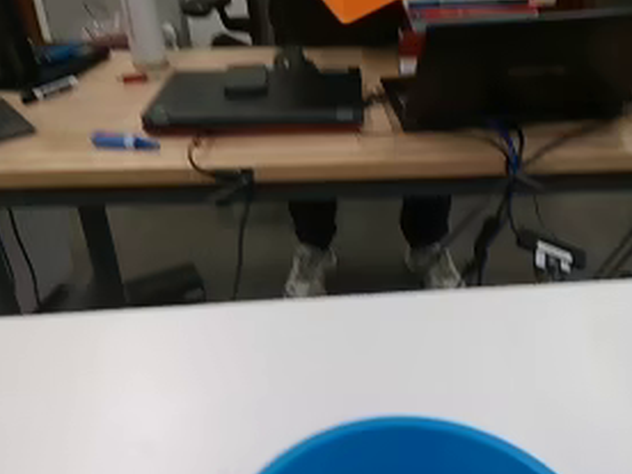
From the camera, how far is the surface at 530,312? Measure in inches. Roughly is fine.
Looks like 22 inches.
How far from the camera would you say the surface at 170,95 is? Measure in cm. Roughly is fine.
Roughly 121 centimeters from the viewpoint.
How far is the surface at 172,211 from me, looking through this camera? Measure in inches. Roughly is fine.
It's about 98 inches away.
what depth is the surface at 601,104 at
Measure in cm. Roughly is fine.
112 centimeters.
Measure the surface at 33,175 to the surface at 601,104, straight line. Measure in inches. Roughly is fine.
About 35 inches apart.
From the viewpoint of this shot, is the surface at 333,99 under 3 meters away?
yep
